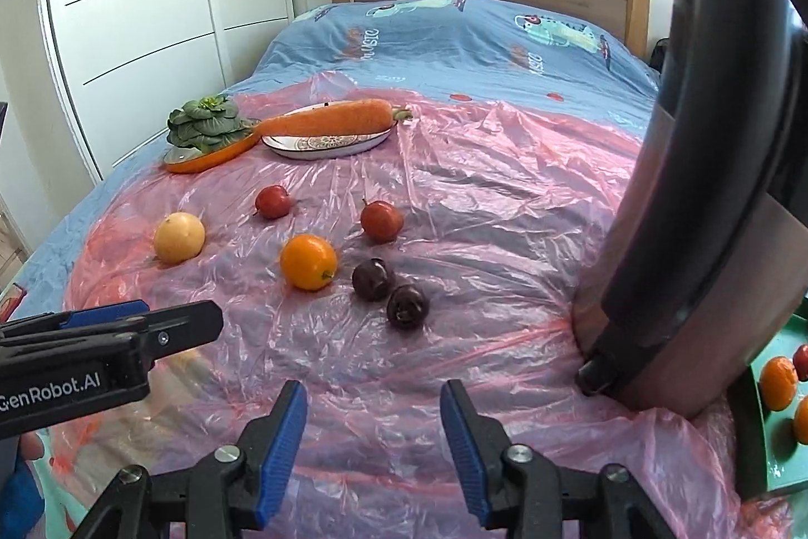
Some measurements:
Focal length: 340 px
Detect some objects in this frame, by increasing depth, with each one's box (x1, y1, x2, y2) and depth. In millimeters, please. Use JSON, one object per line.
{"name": "orange fruit", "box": [279, 234, 338, 291], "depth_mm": 235}
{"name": "yellow round fruit", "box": [154, 212, 205, 265], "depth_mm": 275}
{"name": "red cherry", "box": [255, 185, 294, 220], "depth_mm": 301}
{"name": "orange carrot", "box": [254, 99, 412, 137], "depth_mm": 394}
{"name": "white patterned plate", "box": [263, 104, 392, 160], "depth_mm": 396}
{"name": "orange carrot", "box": [165, 131, 260, 174], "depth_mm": 412}
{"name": "green leafy vegetable", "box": [167, 95, 255, 153], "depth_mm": 418}

